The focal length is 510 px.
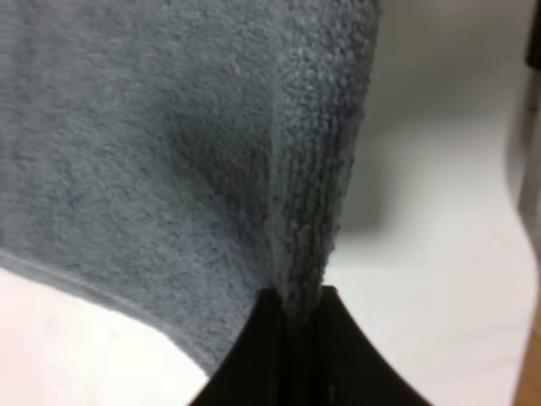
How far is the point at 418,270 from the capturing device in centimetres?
19.7

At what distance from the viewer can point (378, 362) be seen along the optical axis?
91 mm

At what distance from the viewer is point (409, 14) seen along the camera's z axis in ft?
0.566

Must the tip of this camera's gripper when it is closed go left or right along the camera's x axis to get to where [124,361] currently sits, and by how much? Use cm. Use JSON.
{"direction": "left", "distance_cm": 6.5}

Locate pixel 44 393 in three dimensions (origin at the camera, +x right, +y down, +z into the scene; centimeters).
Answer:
(-9.7, 7.9, 21.8)

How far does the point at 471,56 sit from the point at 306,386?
127 millimetres

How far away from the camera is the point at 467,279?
0.643 feet

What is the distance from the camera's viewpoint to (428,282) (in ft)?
0.648

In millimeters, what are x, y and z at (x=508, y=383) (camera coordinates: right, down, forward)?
(92, 70, 204)

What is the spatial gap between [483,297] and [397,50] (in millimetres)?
98

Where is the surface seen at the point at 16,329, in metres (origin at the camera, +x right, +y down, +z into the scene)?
(-0.106, 0.051, 0.213)

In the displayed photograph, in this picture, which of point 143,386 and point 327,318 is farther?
point 143,386

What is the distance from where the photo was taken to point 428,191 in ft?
0.617

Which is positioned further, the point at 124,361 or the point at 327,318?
the point at 124,361

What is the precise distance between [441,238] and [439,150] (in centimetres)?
3.4

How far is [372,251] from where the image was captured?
0.643 feet

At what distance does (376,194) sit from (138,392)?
127 millimetres

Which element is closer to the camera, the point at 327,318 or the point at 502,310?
the point at 327,318

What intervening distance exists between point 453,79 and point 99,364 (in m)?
0.176

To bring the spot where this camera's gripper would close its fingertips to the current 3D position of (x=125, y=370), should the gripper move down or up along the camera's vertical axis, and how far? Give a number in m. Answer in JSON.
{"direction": "down", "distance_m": 0.038}

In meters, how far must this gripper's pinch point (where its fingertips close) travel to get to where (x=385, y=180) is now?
0.083

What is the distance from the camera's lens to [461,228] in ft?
0.627

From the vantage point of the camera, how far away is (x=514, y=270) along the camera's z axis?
0.634ft

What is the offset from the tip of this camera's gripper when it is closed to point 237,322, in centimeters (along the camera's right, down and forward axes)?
(-1.6, 1.0, 5.3)

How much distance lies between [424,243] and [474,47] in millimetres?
71
